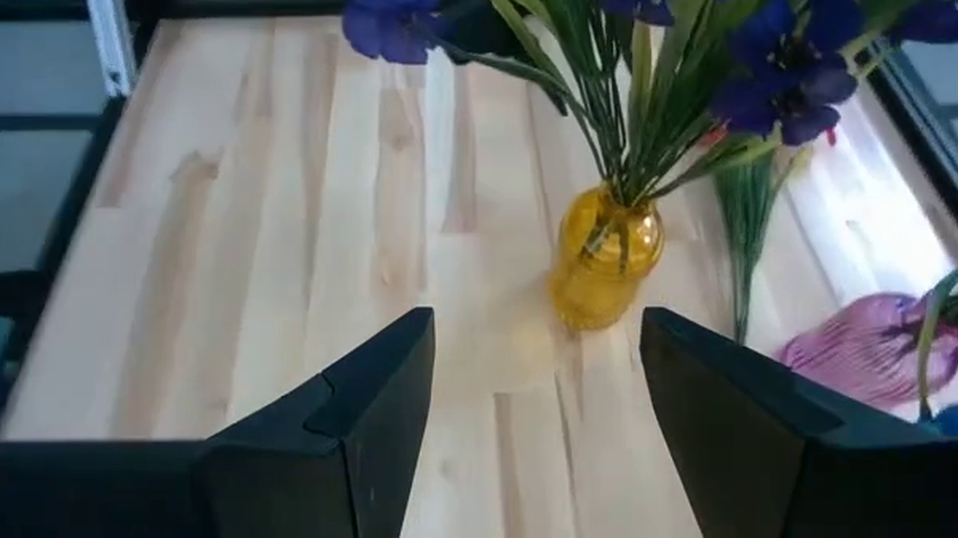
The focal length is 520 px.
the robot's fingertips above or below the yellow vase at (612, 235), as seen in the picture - below
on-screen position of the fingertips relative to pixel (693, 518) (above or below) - above
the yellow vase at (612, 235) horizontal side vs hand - right
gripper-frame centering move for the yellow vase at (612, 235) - right by 5.3 centimeters, then down by 4.4 centimeters
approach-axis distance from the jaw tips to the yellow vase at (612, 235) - 18.8 centimeters
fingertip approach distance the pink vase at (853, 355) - 15.9 centimeters
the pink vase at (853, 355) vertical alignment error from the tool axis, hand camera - down by 10.7 centimeters
